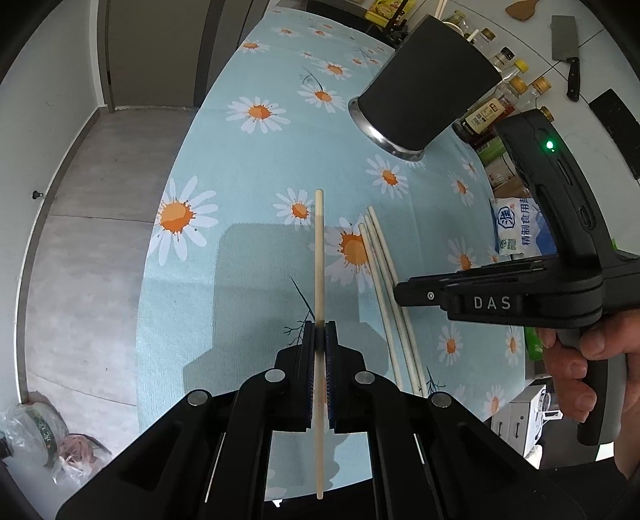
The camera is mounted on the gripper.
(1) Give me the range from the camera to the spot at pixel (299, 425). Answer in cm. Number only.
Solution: 7
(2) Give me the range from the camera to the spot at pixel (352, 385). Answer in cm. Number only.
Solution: 8
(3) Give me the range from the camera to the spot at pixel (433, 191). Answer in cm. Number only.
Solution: 27
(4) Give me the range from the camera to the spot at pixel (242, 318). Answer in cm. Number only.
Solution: 14
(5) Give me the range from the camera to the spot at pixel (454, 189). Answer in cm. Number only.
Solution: 30
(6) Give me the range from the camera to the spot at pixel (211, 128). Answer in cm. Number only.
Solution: 17
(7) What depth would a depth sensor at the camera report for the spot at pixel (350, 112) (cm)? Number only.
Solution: 26
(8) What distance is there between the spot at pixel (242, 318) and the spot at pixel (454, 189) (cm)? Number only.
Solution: 32
